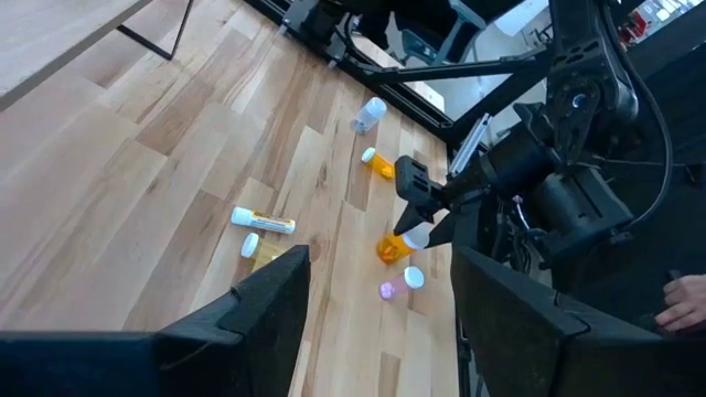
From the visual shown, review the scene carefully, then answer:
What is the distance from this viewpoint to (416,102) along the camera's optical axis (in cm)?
77.4

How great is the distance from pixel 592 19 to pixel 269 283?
0.400 meters

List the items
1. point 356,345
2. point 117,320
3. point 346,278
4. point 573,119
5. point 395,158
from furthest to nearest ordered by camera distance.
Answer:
point 395,158
point 346,278
point 356,345
point 573,119
point 117,320

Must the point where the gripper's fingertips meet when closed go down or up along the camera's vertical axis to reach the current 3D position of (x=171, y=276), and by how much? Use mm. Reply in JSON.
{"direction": "down", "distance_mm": 52}

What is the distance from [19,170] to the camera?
30.7 cm

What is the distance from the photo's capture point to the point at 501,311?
0.077 m

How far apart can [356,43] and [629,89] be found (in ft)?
1.753

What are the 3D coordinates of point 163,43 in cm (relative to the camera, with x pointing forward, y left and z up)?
(46.9, 25.3, 20.9)

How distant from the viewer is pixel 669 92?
2.321m

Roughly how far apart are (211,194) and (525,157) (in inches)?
13.24

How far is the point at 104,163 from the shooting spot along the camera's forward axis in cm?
35.1

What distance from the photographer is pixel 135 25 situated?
45.4 cm

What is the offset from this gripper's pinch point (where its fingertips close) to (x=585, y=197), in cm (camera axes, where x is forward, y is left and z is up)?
(21.0, -19.7, 2.2)

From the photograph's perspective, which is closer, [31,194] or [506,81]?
[31,194]

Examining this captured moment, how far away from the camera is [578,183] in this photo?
324 millimetres

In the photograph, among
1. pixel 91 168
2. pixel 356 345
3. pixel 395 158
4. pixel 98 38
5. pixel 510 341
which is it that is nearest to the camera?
pixel 510 341

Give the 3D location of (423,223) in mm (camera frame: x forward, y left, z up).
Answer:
(433, -82, -26)

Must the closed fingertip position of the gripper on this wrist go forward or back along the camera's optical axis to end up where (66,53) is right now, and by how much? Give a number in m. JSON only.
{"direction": "forward", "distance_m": 0.118}

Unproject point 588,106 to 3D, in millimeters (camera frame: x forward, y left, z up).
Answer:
(311, -205, 84)

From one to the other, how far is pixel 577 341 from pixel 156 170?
41.1 cm

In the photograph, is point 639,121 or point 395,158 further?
point 395,158

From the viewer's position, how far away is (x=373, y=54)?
0.755 meters

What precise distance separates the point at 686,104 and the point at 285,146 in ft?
9.216

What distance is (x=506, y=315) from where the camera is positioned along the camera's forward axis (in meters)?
0.075

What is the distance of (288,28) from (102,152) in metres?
0.409

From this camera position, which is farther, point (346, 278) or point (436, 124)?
point (436, 124)

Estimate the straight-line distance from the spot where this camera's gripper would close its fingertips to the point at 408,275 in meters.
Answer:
0.345
